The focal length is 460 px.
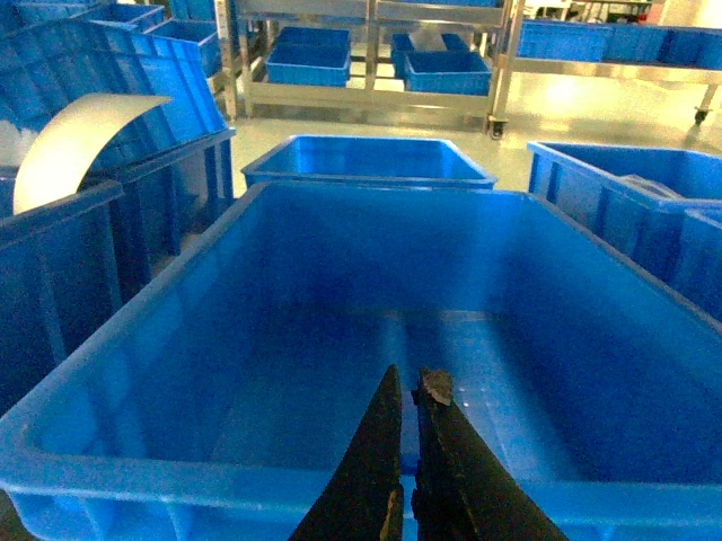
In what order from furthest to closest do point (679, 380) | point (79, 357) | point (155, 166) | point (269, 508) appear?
point (155, 166) → point (679, 380) → point (79, 357) → point (269, 508)

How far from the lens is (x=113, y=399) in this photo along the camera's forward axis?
0.655 ft

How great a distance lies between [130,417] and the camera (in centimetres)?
21.5

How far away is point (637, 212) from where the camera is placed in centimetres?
55.6

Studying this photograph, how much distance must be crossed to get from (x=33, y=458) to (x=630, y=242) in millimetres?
621

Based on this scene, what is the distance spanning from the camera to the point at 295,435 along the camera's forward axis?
0.39m

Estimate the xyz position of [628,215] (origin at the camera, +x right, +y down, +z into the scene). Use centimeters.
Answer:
(32.7, -8.2, 57.8)

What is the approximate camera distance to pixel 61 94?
501 mm

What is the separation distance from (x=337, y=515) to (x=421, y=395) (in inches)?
1.39

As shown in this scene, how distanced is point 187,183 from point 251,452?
49.6 centimetres

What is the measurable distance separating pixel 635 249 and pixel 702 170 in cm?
49.3

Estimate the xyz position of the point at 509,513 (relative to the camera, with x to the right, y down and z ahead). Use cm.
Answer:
(1.9, 3.2, 6.2)

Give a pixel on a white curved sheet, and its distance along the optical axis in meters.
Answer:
(68,140), 0.449 meters

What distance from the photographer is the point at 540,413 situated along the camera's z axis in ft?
1.36

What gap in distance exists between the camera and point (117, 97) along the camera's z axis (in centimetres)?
48.7

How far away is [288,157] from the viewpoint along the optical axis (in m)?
0.82

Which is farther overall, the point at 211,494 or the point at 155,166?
the point at 155,166

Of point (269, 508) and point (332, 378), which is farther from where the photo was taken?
point (332, 378)
